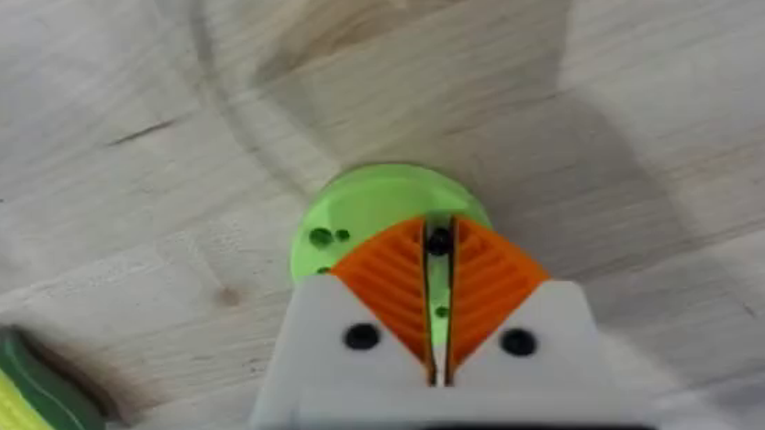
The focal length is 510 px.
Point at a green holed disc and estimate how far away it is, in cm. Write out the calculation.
Pixel: (384, 194)
Opposite edges: (297, 233), (460, 186)
Apparent size = √((460 − 297)² + (233 − 186)²) = 170 px
True size ≈ 7.0 cm
Distance from the camera = focal length × true size ÷ apparent size = 510 × 7.0 ÷ 170 = 21.0 cm
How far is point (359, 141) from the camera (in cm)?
21.0
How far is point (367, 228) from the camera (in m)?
0.210
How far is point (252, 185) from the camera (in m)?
0.220
